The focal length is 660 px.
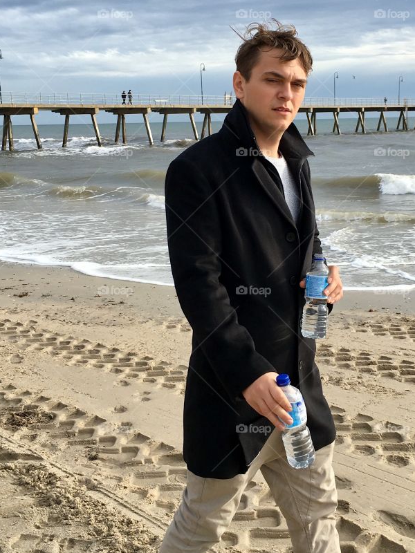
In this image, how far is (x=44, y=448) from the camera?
4118 mm

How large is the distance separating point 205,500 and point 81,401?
297cm

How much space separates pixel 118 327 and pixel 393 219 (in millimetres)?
8944

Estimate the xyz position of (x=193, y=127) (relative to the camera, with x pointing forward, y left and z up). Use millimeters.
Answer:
(46161, 985, 10460)

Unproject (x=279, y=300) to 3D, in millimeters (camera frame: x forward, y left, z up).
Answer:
(2045, -222, -73)

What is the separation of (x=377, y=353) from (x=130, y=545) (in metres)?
3.45

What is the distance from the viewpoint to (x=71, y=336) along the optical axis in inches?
261

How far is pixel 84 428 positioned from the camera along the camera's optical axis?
174 inches

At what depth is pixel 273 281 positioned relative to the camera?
2038 millimetres

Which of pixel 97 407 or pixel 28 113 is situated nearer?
pixel 97 407

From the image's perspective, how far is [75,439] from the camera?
426cm

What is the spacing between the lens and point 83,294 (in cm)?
847

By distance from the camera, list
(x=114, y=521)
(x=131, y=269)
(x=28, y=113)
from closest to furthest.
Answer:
1. (x=114, y=521)
2. (x=131, y=269)
3. (x=28, y=113)

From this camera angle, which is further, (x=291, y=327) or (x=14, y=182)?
(x=14, y=182)

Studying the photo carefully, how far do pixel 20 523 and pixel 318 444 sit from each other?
1.79m

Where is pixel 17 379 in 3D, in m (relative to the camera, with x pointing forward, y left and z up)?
(5.39, 1.51, -0.82)

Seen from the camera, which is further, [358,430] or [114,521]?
[358,430]

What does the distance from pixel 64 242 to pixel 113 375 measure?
23.5ft

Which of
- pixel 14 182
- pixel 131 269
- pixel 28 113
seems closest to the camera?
pixel 131 269

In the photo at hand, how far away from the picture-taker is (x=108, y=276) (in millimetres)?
9439

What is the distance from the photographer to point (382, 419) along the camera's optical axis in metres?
4.46

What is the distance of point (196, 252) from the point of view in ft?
6.18

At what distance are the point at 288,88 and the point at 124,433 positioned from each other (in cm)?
293
